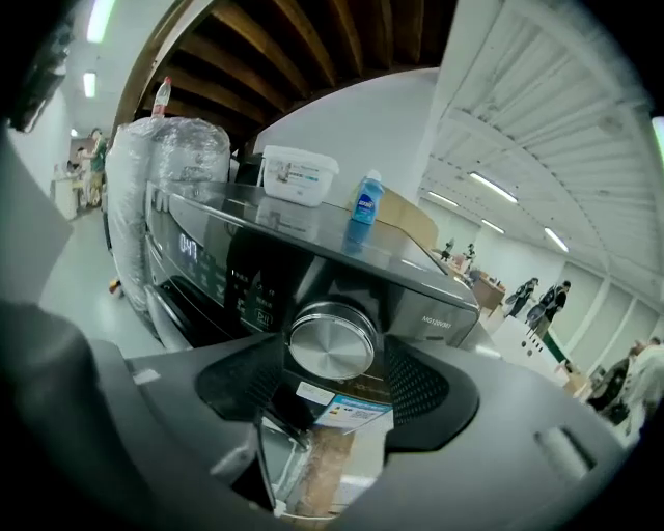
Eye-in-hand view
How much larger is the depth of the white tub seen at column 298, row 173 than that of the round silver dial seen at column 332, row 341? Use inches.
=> 7.5 inches.
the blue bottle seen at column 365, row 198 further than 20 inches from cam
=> No.
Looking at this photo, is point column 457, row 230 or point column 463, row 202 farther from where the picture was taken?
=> Point column 457, row 230.
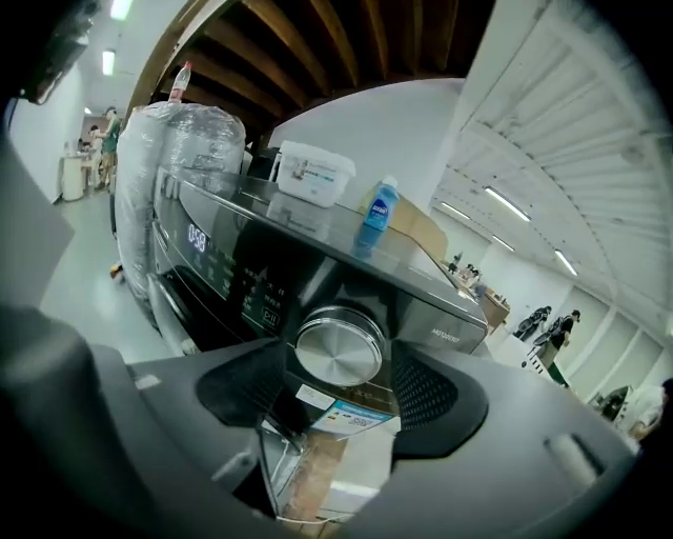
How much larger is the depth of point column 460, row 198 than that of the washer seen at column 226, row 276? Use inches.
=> 153.7 inches.
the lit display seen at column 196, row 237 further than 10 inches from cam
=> No.
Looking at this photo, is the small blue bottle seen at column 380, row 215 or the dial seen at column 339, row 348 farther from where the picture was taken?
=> The small blue bottle.
